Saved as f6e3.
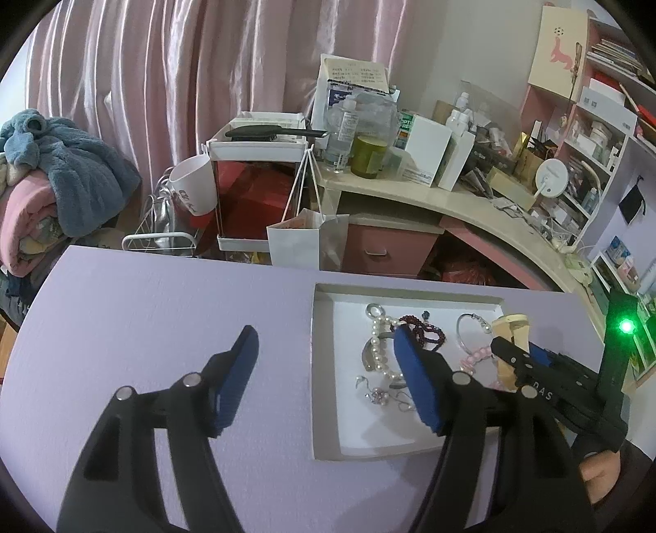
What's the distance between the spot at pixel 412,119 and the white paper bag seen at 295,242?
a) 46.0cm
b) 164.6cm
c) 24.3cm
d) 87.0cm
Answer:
a
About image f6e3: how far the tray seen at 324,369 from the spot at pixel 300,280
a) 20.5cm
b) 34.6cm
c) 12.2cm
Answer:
c
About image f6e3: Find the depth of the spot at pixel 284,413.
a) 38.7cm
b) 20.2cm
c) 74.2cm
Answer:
b
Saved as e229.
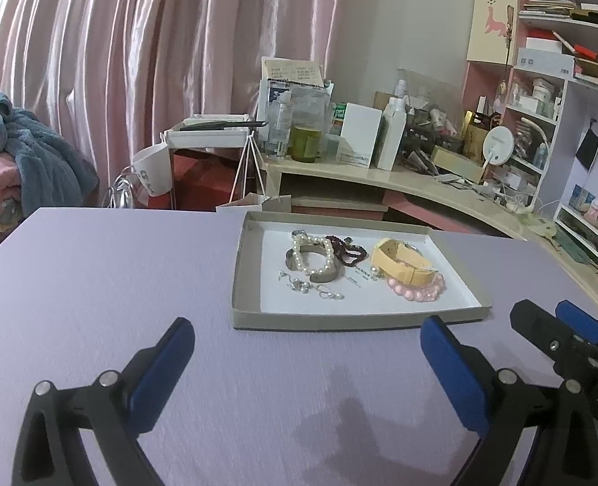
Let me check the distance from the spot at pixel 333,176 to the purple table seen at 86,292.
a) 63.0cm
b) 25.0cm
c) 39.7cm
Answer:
a
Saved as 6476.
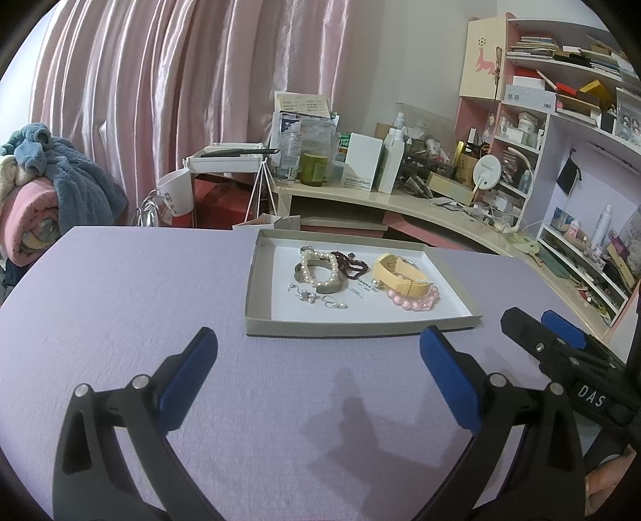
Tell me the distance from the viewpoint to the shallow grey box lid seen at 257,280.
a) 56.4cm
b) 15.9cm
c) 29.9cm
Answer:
c
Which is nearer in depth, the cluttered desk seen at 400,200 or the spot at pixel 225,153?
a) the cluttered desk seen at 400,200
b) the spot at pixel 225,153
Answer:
b
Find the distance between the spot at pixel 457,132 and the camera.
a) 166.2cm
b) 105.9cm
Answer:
b
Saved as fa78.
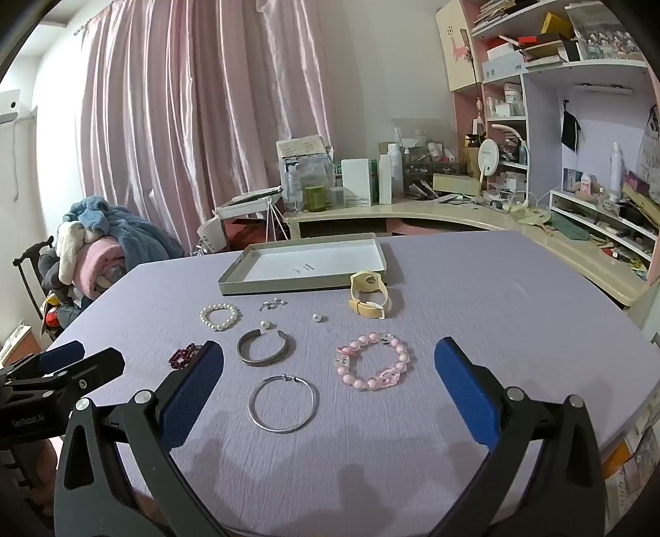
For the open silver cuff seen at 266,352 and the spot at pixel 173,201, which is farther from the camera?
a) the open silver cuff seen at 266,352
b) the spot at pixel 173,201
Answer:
b
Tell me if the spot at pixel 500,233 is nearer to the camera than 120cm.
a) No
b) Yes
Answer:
b
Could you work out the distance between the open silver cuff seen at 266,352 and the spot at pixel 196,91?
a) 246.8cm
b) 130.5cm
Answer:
b
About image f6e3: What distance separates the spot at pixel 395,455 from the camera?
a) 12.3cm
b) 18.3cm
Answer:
b
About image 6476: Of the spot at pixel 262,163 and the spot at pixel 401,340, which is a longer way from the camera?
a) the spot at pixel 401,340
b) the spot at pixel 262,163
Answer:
b
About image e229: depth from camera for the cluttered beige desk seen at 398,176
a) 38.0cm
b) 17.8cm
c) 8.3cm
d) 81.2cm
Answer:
d
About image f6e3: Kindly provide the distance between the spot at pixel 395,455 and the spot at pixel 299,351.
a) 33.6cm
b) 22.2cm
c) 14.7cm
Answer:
c
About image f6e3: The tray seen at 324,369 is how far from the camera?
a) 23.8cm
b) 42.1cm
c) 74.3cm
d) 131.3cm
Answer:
a
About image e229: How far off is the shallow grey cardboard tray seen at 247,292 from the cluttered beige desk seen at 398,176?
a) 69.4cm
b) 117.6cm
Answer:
a
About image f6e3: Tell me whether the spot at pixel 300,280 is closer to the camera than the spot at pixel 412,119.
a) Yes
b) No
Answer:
a
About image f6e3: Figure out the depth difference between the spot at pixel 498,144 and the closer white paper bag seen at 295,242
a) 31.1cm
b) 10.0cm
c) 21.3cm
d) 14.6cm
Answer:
c
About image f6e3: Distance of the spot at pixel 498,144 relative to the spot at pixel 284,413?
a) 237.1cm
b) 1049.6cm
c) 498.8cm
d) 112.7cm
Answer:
d
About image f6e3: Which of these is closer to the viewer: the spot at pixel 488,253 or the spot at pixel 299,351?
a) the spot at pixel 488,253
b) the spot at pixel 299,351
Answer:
b
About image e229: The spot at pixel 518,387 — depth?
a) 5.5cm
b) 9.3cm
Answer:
a
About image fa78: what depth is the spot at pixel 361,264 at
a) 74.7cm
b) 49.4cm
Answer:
b
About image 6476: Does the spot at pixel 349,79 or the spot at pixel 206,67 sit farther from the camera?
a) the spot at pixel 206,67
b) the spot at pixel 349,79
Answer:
b
